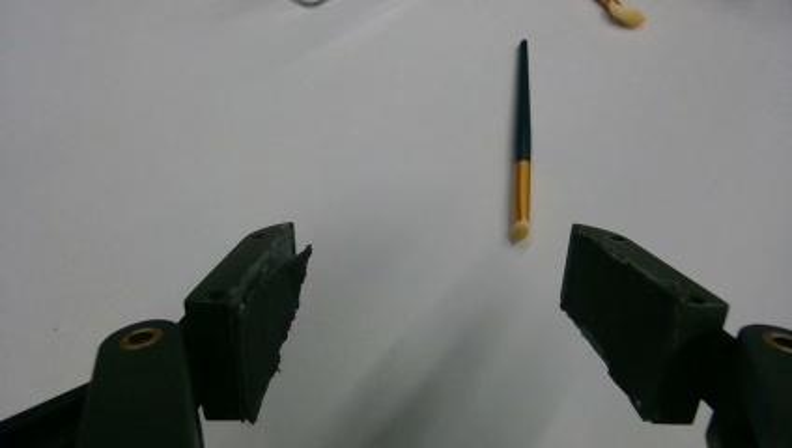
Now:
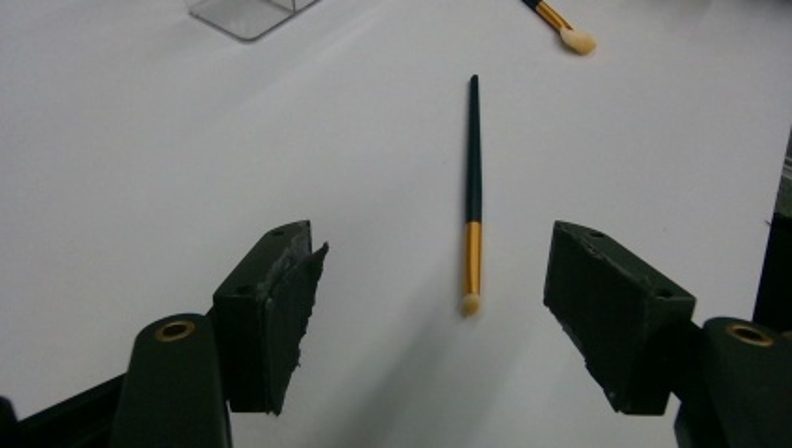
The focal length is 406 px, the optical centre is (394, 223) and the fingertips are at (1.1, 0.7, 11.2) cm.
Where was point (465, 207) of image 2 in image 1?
[515, 148]
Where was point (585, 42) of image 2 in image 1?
[634, 15]
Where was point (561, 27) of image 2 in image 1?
[609, 2]
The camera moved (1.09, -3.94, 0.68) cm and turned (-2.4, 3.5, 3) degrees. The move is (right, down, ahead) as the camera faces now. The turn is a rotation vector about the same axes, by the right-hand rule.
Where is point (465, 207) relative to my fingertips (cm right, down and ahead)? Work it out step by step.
In image 1: (515, 148)
Lens distortion: small
Corrected for the turn = (515, 148) rotated by (2.4, -3.5, -3) degrees = (485, 126)
Shift in y = 126 − 207 = -81 px
Pixels from centre = 126 − 223 = -97 px
Depth = (focal length × move down − pixels from centre × move ahead) / shift = (406 × (-3.94) − (-97) × 0.68) / (-81) = (-1599.64 − (-65.96)) / (-81) = -1533.68 / (-81) = 18.9 cm
Right of the camera = (x − centre x) × depth / focal length = (465 − 394) × 18.9 / 406 = 3.3 cm
Down from the camera = (y − centre y) × depth / focal length = (207 − 223) × 18.9 / 406 = -0.7 cm
Offset = (right, down, depth) − fingertips = (3.3, -0.7, 18.9) − (1.1, 0.7, 11.2) = (2.2, -1.4, 7.7) cm
Would closing now pinch that exact spot? no
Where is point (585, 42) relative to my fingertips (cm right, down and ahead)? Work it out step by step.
In image 1: (634, 15)
Lens distortion: small
Corrected for the turn = (634, 15) rotated by (2.4, -3.5, -3) degrees = (595, -11)
Shift in y = -11 − 42 = -53 px
Pixels from centre = -11 − 223 = -234 px
Depth = (focal length × move down − pixels from centre × move ahead) / shift = (406 × (-3.94) − (-234) × 0.68) / (-53) = (-1599.64 − (-159.12)) / (-53) = -1440.52 / (-53) = 27.2 cm
Right of the camera ≈ 13.0 cm
Down from the camera ≈ -12.3 cm
Offset = (right, down, depth) − fingertips = (13.0, -12.3, 27.2) − (1.1, 0.7, 11.2) = (11.9, -13.0, 16.0) cm
Would closing now pinch that exact spot? no
